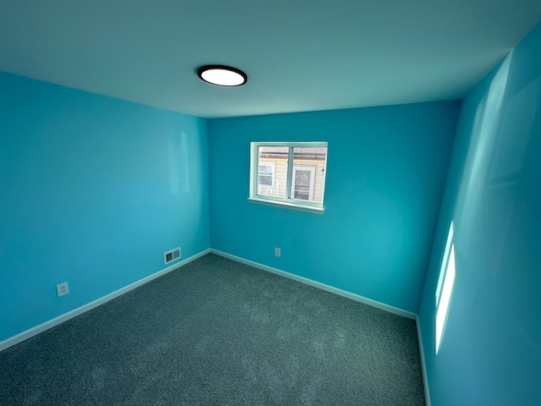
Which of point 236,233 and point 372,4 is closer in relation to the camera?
point 372,4

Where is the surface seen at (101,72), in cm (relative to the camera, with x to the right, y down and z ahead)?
(-115, -88, 141)

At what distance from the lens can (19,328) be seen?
5.62 feet

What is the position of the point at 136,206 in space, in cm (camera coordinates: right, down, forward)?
(-155, 4, 241)

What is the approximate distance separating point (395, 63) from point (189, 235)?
3.03 m

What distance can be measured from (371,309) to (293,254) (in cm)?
106

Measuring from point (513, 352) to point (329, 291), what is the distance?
202 centimetres

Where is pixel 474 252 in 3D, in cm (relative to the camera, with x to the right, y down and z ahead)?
(101, 25, 103)

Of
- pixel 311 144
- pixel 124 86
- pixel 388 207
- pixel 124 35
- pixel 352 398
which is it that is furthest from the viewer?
pixel 311 144

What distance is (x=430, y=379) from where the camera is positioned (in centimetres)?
139

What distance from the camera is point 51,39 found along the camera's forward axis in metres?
1.01

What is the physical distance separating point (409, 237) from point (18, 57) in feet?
10.6

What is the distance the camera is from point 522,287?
2.19ft

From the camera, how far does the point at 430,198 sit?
76.1 inches

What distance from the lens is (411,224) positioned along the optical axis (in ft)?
6.70

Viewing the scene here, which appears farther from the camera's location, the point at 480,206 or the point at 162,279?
the point at 162,279

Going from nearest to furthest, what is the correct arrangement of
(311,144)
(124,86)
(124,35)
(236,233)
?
(124,35) < (124,86) < (311,144) < (236,233)

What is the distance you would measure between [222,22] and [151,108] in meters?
1.97

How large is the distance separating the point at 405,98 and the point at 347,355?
2216mm

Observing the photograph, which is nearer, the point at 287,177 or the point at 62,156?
the point at 62,156

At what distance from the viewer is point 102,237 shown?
2146 mm

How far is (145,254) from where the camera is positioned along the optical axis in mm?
2578

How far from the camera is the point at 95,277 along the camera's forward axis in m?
2.14
